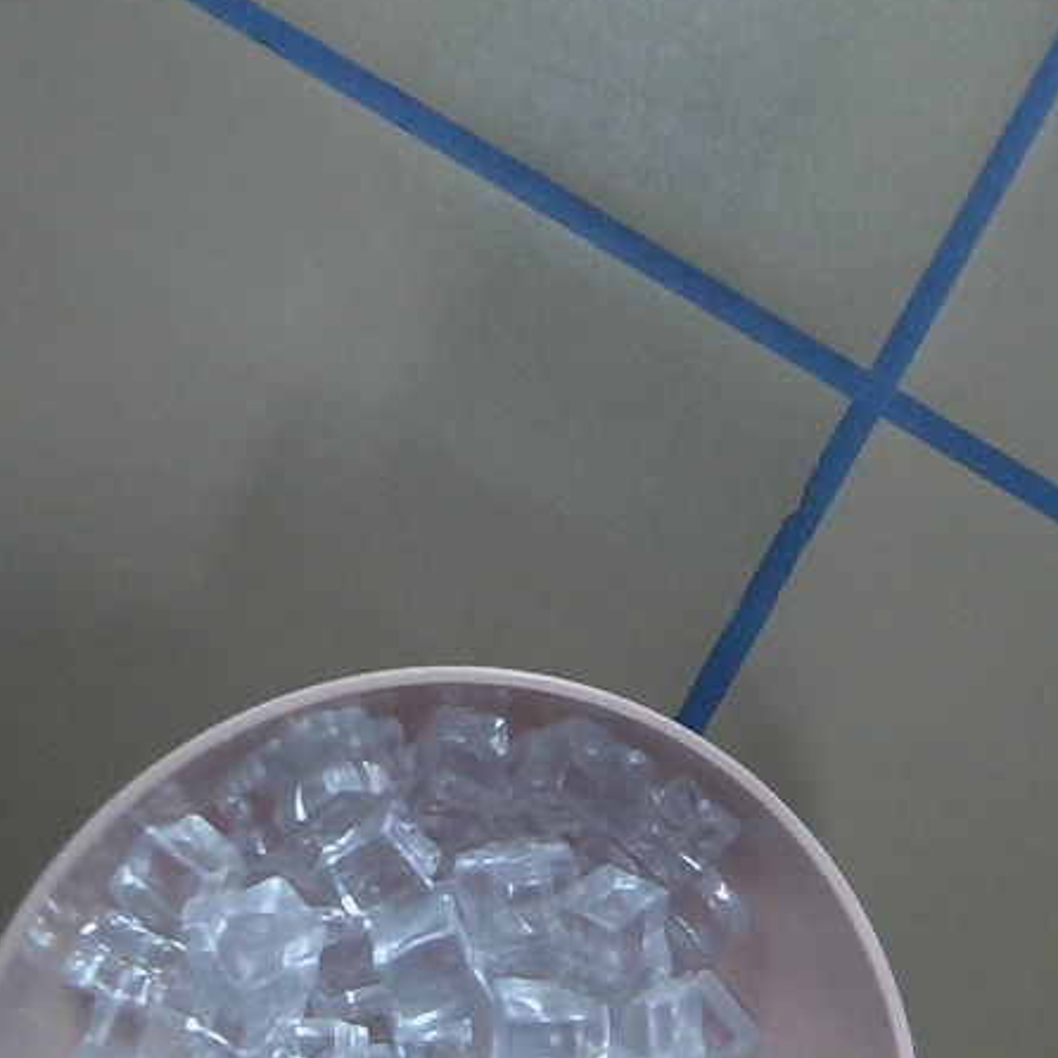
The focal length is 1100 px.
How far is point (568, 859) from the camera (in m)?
0.26
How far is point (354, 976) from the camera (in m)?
0.26
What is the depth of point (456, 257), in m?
0.33
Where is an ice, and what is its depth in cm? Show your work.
Pixel: (613, 912)
Opposite edges: (605, 866), (632, 988)
Size in the image = √((632 − 605)² + (988 − 866)²) = 125 px
Physical size ≈ 2.9 cm
Depth = focal length × physical size ÷ size in the image = 1100 × 2.9 ÷ 125 = 25.5 cm
